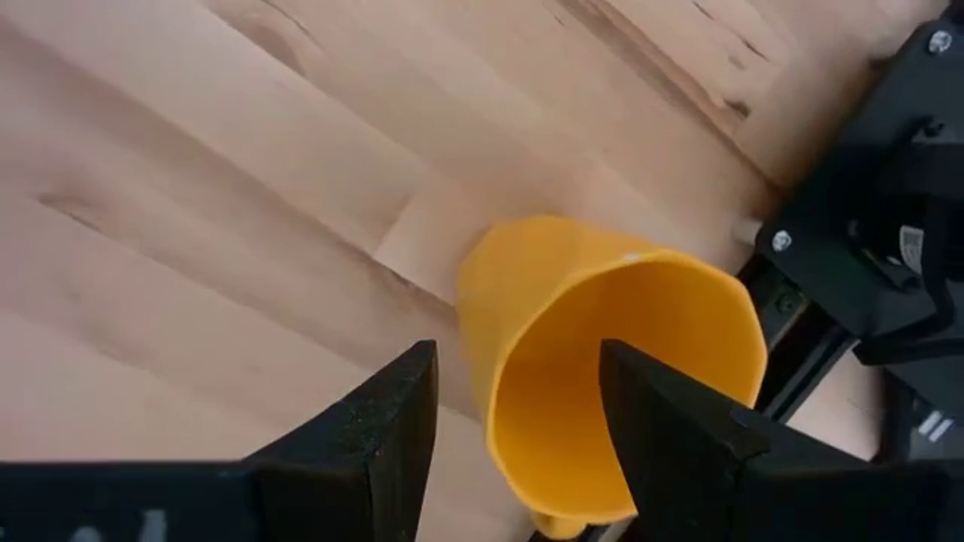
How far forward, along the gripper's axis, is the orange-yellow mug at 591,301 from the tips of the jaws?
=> About 9.1 centimetres.
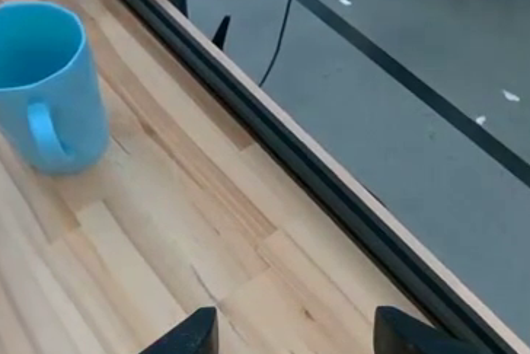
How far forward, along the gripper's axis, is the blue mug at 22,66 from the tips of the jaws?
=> About 28.8 centimetres.
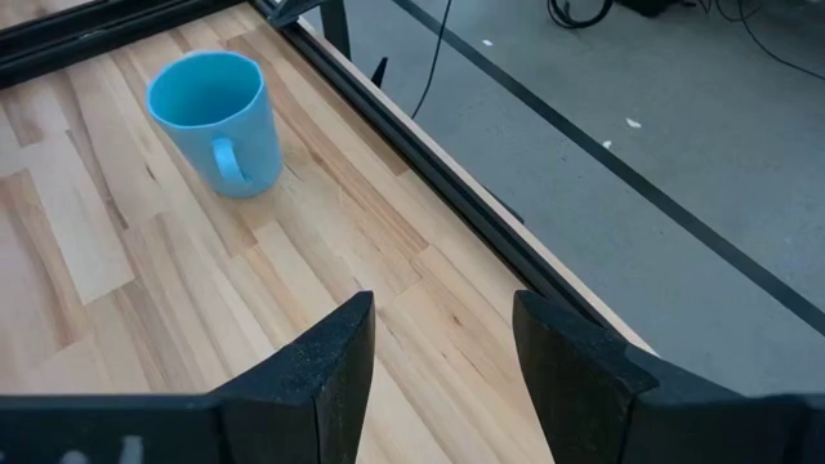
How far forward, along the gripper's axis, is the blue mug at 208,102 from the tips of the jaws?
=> About 29.0 centimetres.
